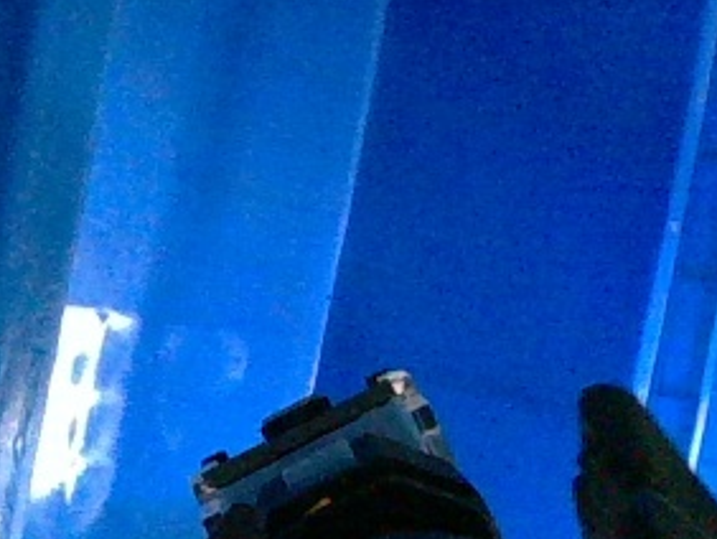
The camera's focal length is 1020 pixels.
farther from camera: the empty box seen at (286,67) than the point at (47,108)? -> Yep
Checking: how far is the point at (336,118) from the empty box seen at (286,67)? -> roughly 43mm
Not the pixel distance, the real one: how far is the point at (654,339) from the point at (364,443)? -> Around 326mm, point to point.
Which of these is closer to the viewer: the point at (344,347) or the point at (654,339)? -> The point at (654,339) is in front.
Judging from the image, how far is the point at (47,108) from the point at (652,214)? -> ~315mm
